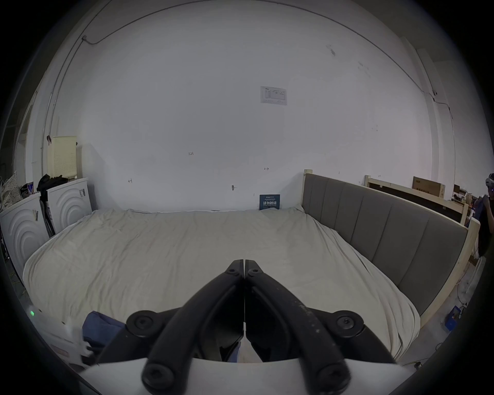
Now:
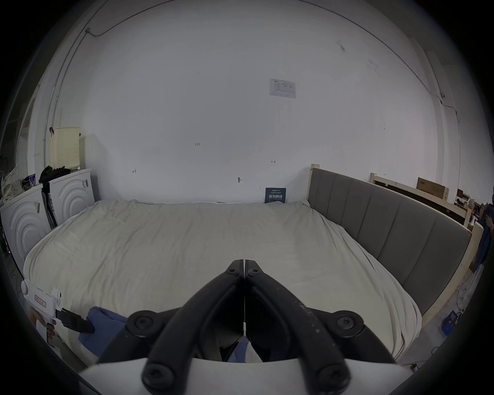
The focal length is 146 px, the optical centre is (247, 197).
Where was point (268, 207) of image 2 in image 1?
[263, 214]
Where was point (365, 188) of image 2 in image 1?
[357, 192]
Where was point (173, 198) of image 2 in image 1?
[168, 207]
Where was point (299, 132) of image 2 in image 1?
[291, 139]
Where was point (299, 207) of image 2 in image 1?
[293, 213]
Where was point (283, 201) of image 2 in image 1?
[277, 208]
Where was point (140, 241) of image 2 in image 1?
[136, 249]
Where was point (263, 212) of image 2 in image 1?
[256, 218]
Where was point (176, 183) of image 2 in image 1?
[171, 192]
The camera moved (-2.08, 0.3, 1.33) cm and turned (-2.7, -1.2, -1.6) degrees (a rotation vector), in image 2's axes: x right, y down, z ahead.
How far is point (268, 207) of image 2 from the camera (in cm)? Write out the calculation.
Match in image 1: (263, 214)
Lens distortion: small
With the camera's turn undone = (263, 214) rotated by (2.7, 1.2, 1.6) degrees = (266, 208)
Parallax in x = 266 − 268 = -2 px, too small to triangulate
Estimated depth ≈ 104.8 cm
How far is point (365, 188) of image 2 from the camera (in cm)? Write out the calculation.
Match in image 1: (357, 192)
Lens distortion: too large to triangulate
Estimated depth ≈ 52.3 cm
